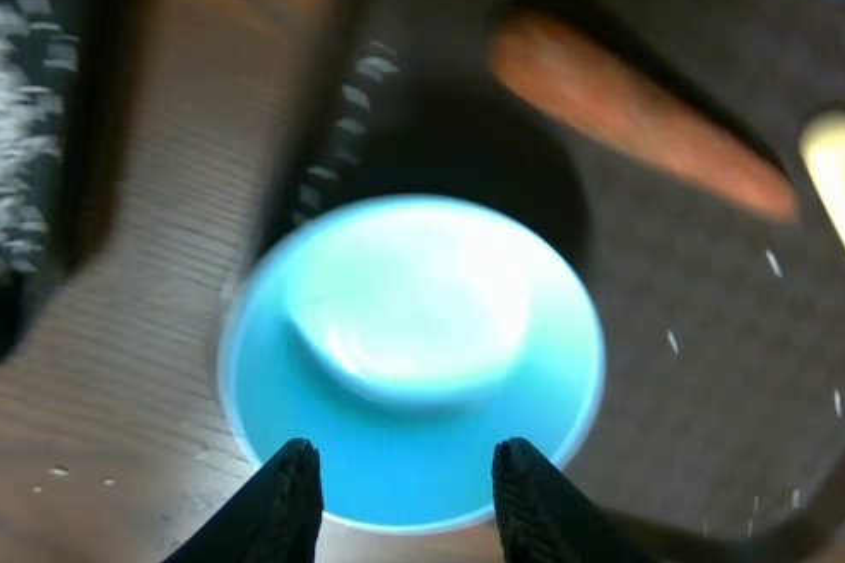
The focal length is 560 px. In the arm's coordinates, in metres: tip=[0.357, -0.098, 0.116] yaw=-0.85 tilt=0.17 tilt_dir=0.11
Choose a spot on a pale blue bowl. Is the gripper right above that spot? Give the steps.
Pale blue bowl: at (406, 456)
Going straight down, the gripper lands at: (368, 260)
Gap right in the picture ~ 0.013 m
Gap up in the picture ~ -0.074 m
Picture right, in the arm's axes = (cos(yaw), sin(yaw)) = (cos(-0.85), sin(-0.85)) = (0.660, -0.751)
Picture up, in the arm's axes = (-sin(yaw), cos(yaw)) = (0.751, 0.660)
Move = gap right * picture right + gap up * picture up = 0.013 * (0.660, -0.751) + (-0.074) * (0.751, 0.660) = (-0.047, -0.059) m
Target = tip + move = (0.357, -0.098) + (-0.047, -0.059) = (0.310, -0.157) m
Length of the move = sqrt((-0.047)**2 + (-0.059)**2) = 0.075 m
Lined up (within 0.02 m)? 0.075 >= 0.02, so no
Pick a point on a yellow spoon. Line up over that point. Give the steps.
Yellow spoon: at (832, 142)
Going straight down, the gripper lands at: (368, 260)
Gap right in the picture ~ 0.169 m
Gap up in the picture ~ 0.044 m
Picture right, in the arm's axes = (cos(yaw), sin(yaw)) = (cos(-0.85), sin(-0.85)) = (0.660, -0.751)
Picture up, in the arm's axes = (-sin(yaw), cos(yaw)) = (0.751, 0.660)
Move = gap right * picture right + gap up * picture up = 0.169 * (0.660, -0.751) + 0.044 * (0.751, 0.660) = (0.145, -0.098) m
Target = tip + move = (0.357, -0.098) + (0.145, -0.098) = (0.502, -0.196) m
Length of the move = sqrt(0.145**2 + (-0.098)**2) = 0.175 m
Lined up already (within 0.02 m)? 0.175 >= 0.02, so no
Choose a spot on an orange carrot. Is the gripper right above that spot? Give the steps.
Orange carrot: at (558, 71)
Going straight down, the gripper lands at: (368, 260)
Gap right in the picture ~ 0.057 m
Gap up in the picture ~ 0.067 m
Picture right, in the arm's axes = (cos(yaw), sin(yaw)) = (cos(-0.85), sin(-0.85)) = (0.660, -0.751)
Picture up, in the arm's axes = (-sin(yaw), cos(yaw)) = (0.751, 0.660)
Move = gap right * picture right + gap up * picture up = 0.057 * (0.660, -0.751) + 0.067 * (0.751, 0.660) = (0.088, 0.001) m
Target = tip + move = (0.357, -0.098) + (0.088, 0.001) = (0.445, -0.097) m
Length of the move = sqrt(0.088**2 + 0.001**2) = 0.088 m
Lined up (within 0.02 m)? 0.088 >= 0.02, so no
